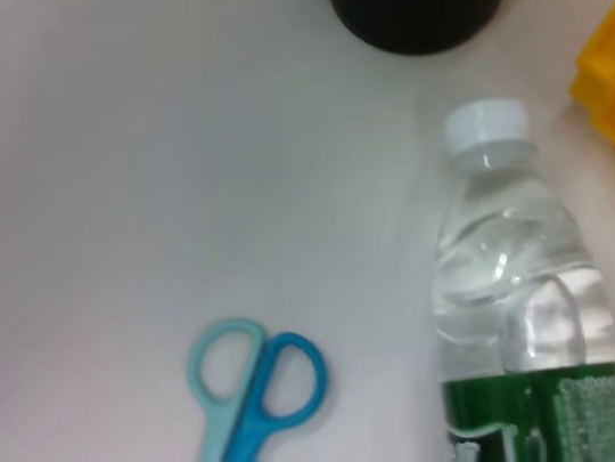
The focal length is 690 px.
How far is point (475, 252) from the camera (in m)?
0.236
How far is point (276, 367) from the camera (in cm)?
26.1
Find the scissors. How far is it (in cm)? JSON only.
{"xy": [239, 427], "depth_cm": 25.2}
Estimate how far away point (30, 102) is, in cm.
29.6
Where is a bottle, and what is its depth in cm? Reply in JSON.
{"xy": [535, 387], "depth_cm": 20.6}
